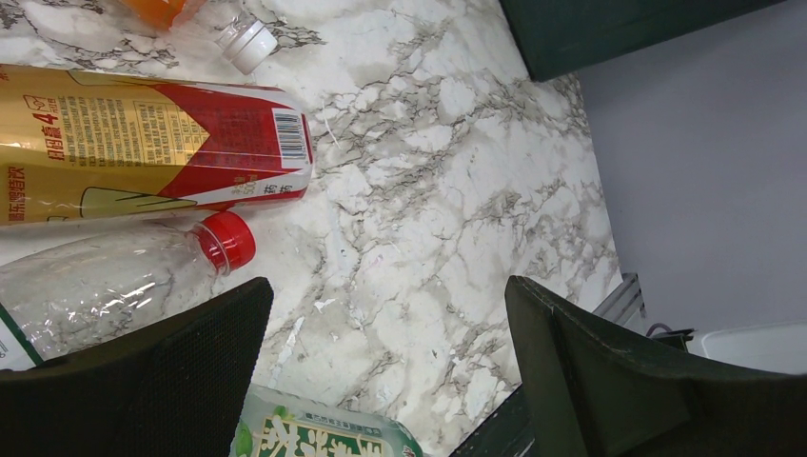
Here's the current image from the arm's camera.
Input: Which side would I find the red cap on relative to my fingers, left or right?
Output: left
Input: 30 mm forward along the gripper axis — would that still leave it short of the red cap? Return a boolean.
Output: True
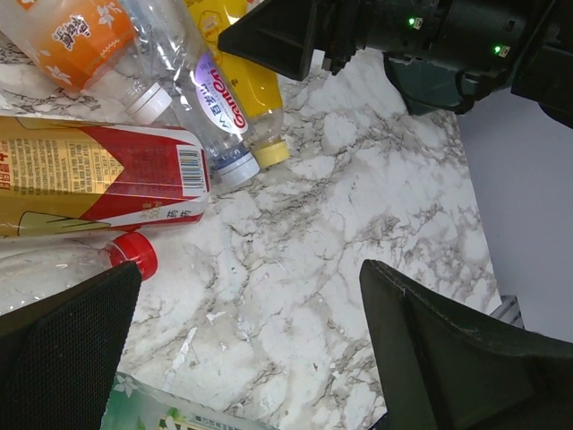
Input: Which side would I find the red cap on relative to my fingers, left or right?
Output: left
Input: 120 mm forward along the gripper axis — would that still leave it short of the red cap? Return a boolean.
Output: False
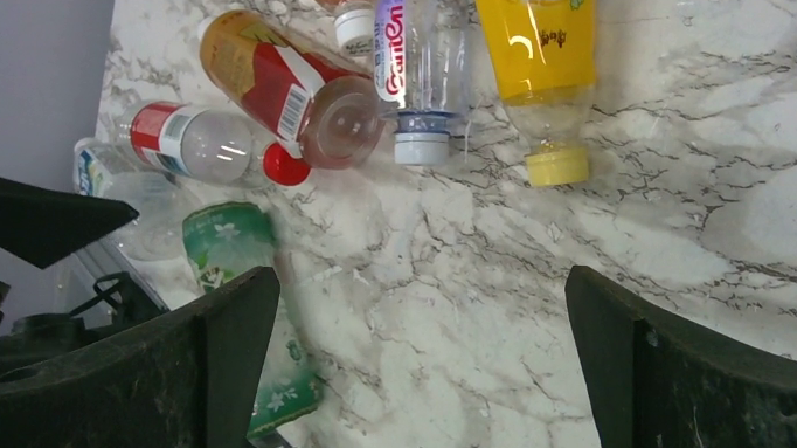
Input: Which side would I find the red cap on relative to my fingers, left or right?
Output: left
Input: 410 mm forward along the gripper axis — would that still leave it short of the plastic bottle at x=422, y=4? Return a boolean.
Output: False
